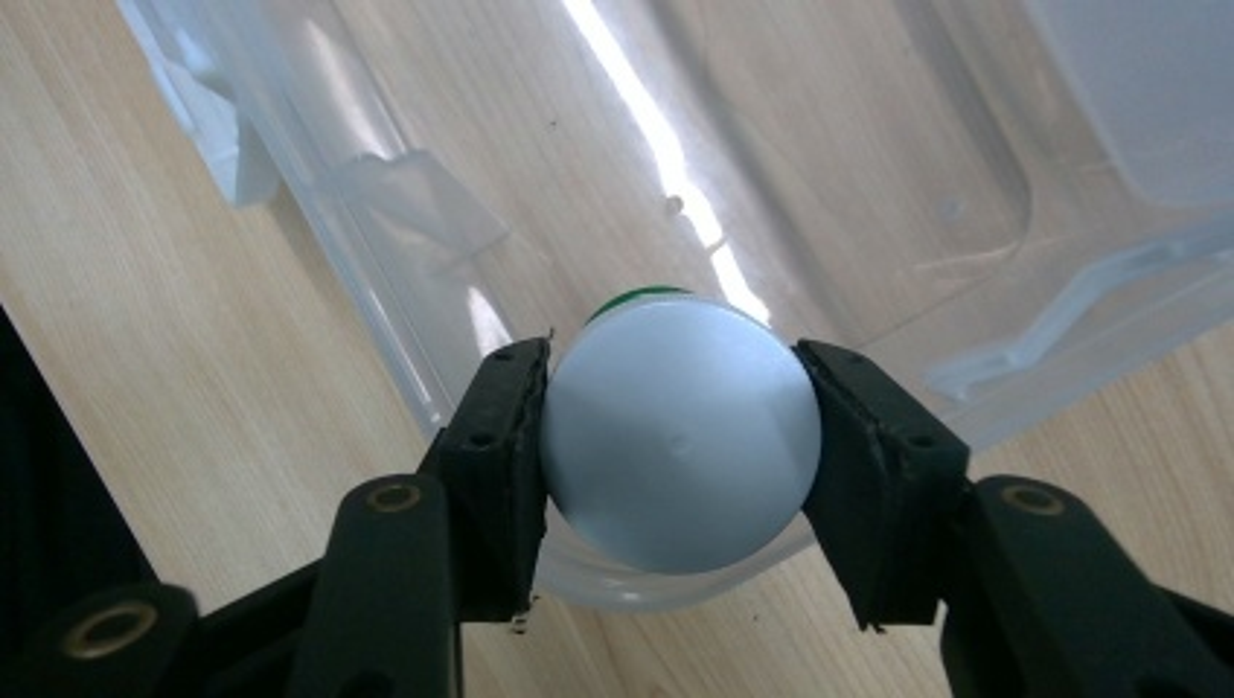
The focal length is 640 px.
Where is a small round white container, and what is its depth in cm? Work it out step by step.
Position in the image: (676, 437)
Opposite edges: (681, 295), (681, 574)
Apparent span = 574 − 295 = 279 px
Physical span ≈ 3.8 cm
Depth = focal length × physical span ÷ apparent span = 640 × 3.8 ÷ 279 = 8.7 cm
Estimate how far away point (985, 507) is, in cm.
6.5
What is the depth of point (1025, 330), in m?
0.21
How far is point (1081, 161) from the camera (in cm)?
20.9
